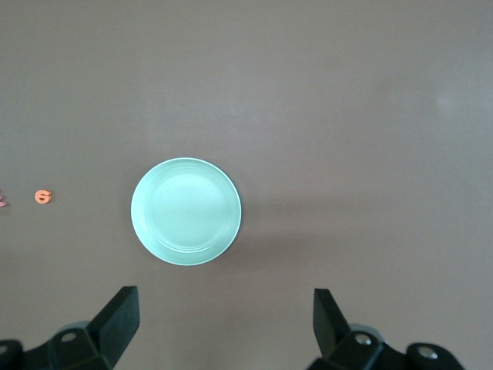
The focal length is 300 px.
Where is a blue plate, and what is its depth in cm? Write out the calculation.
Pixel: (186, 207)
Edges: (131, 211), (240, 211)
Apparent size = 240 - 131 = 109 px
True size: about 19.9 cm
Depth = focal length * true size / apparent size = 300 * 19.9 / 109 = 54.8 cm
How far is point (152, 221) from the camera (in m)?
0.559
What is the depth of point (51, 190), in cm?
55.3
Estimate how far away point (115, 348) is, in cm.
12.4
